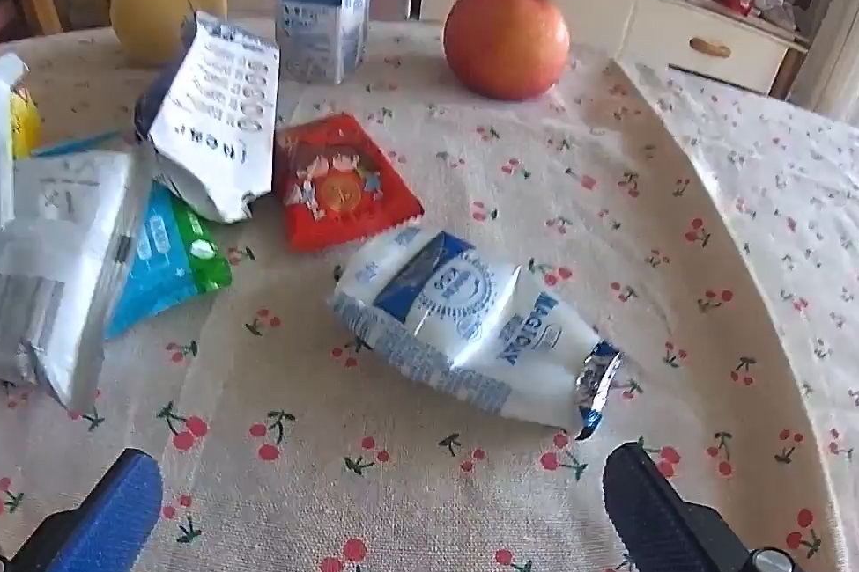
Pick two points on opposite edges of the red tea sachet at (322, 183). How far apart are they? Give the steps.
Physical span ≈ 4.9 cm
Edge pixels: (277, 195), (390, 165)
Apparent span = √((390 − 277)² + (195 − 165)²) = 117 px
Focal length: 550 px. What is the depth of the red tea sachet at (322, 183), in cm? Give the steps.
Distance from the camera = focal length × physical span ÷ apparent span = 550 × 4.9 ÷ 117 = 23.0 cm
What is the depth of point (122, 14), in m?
0.286
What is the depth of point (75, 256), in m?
0.157
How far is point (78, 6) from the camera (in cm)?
131.9
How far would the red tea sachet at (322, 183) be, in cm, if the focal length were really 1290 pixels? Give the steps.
Distance from the camera = focal length × physical span ÷ apparent span = 1290 × 4.9 ÷ 117 = 54.0 cm
